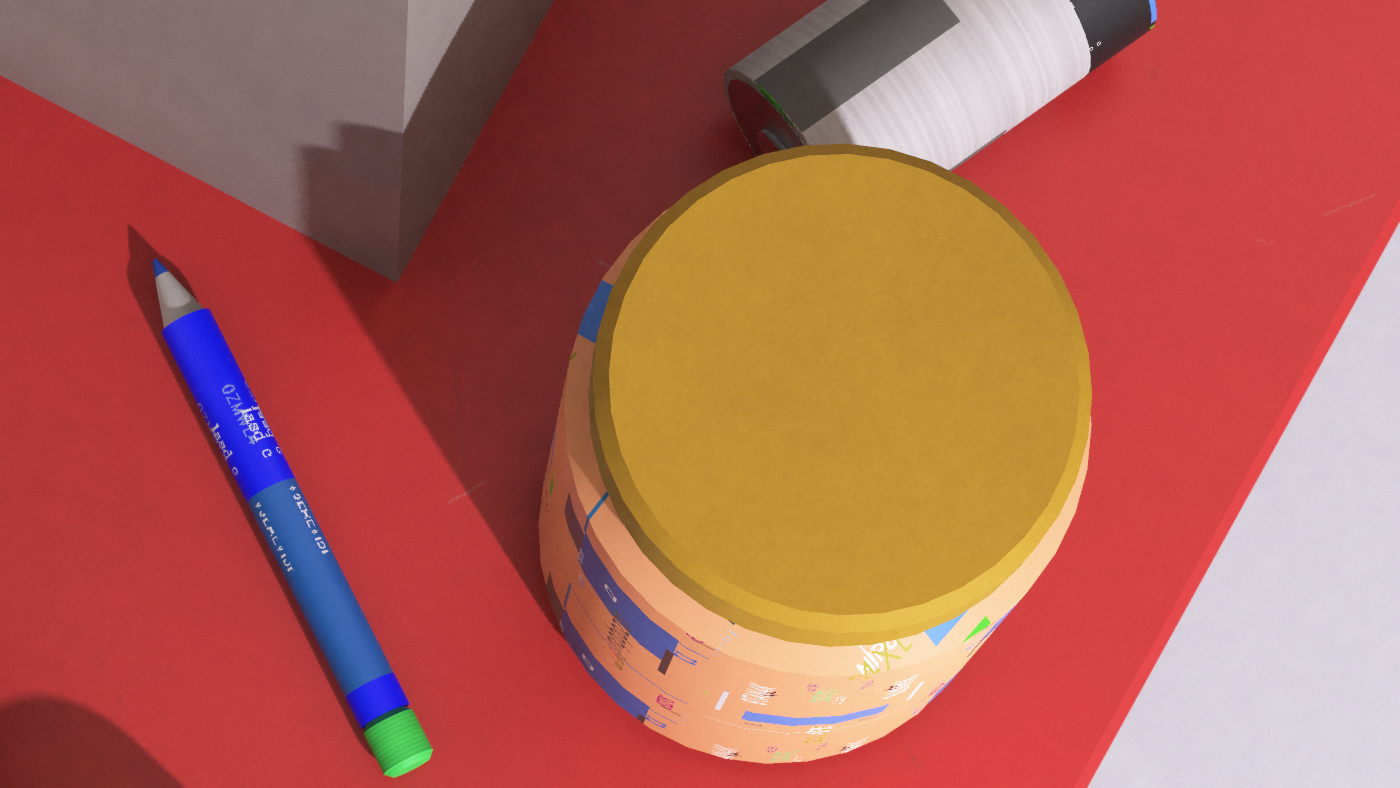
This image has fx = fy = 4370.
Which would the camera see as farther away: the jar at x=811, y=451 or the pen at x=291, y=530? Answer in JSON.
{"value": "pen"}

What's the z-distance of point x=781, y=303 from the camera in cm? Answer in JSON.
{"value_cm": 57.6}

Guess how far point x=356, y=135 is from the lens. (in cm) Answer in JSON.
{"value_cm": 61.8}

Need depth of point x=727, y=652 from the camera. (in cm) Answer in JSON.
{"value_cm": 58.6}

How distant is the jar at x=811, y=451 from the pen at x=291, y=530 in cm? Answer in JSON.
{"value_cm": 12.4}

Give the depth of point x=841, y=443 relative to the camera. (in cm) Answer in JSON.
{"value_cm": 57.3}

Looking at this photo, what's the depth of point x=1034, y=29 in cm? Answer in JSON.
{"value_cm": 67.2}

